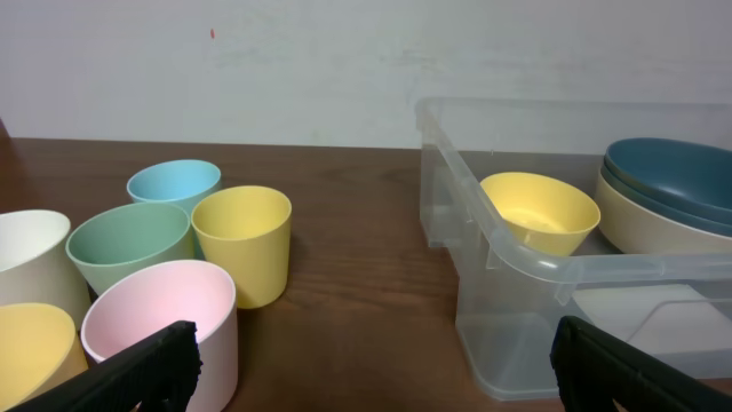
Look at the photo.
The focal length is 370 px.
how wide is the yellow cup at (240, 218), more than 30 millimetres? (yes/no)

yes

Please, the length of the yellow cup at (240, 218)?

roughly 102 millimetres

